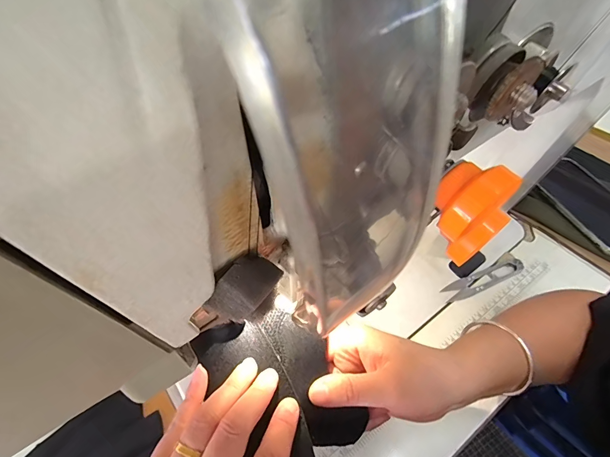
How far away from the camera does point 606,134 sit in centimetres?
62.4

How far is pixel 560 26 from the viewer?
0.178 meters

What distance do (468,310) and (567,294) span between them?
111 millimetres

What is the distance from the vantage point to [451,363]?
0.250 m

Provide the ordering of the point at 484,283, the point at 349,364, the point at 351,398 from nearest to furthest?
the point at 351,398 → the point at 349,364 → the point at 484,283

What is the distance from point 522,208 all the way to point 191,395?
515 millimetres

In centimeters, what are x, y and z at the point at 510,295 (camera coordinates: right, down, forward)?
(26.8, 8.7, 45.0)

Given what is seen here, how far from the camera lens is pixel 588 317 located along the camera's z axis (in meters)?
0.319

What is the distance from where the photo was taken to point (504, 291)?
1.487 feet

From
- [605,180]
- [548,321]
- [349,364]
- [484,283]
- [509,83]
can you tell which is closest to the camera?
[509,83]

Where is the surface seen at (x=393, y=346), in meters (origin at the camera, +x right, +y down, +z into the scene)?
(0.063, 0.084, 0.245)

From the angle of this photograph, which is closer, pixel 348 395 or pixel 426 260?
pixel 348 395

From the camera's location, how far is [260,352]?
0.246m

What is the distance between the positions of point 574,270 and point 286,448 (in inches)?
18.50

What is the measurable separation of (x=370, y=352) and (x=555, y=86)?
19.1cm

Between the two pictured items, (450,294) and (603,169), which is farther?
(603,169)

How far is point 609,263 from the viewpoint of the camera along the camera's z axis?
0.453 m

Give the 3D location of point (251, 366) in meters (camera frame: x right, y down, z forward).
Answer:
(-0.036, 0.094, 0.235)

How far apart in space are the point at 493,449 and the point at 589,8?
0.532m

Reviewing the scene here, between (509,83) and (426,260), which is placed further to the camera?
(426,260)

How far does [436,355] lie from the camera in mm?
250

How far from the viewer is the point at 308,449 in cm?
22.2

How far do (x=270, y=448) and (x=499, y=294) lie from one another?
1.237 ft
